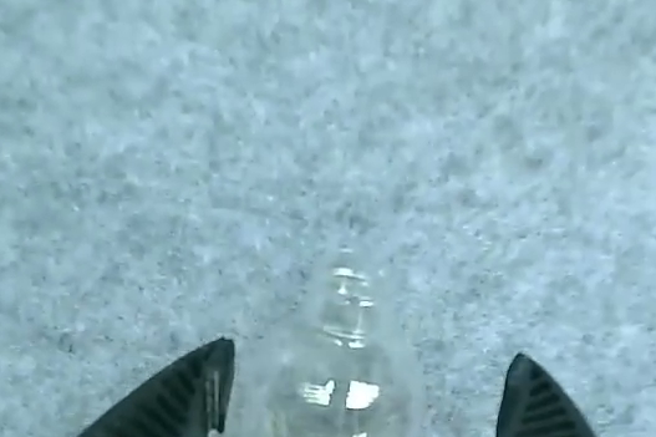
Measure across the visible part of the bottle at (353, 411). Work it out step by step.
Physical size: about 4.9 cm
Edge pixels: (250, 391), (419, 424)
Apparent size = sqrt((419 - 250)^2 + (424 - 391)^2) = 172 px
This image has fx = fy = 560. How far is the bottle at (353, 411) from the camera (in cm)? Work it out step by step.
Depth = focal length * physical size / apparent size = 560 * 4.9 / 172 = 16.0 cm
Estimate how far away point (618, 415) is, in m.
0.156
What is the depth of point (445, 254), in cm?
13.9
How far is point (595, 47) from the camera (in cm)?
11.9
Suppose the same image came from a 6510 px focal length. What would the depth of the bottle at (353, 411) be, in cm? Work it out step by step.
Depth = focal length * physical size / apparent size = 6510 * 4.9 / 172 = 185.5 cm
